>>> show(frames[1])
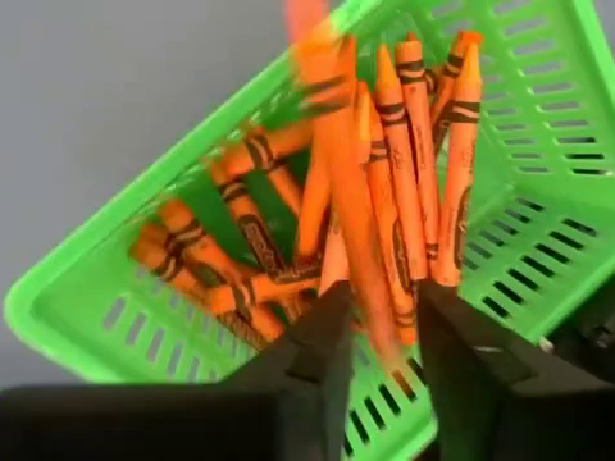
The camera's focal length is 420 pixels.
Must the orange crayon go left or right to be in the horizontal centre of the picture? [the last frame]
left
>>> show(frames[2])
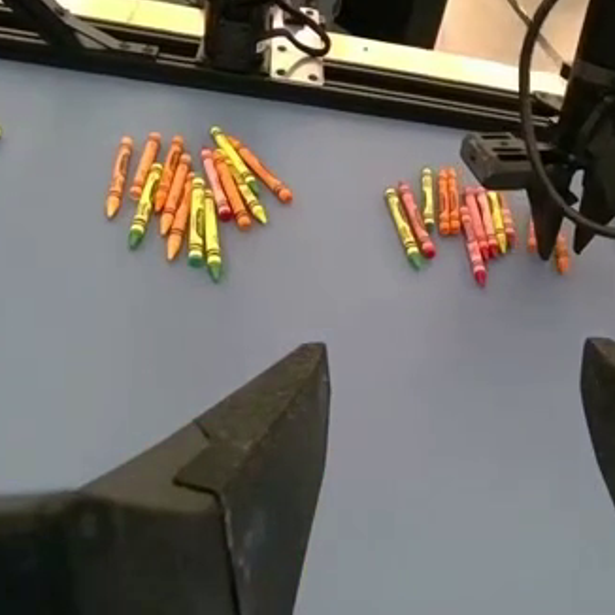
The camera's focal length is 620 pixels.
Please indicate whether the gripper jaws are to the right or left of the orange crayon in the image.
right
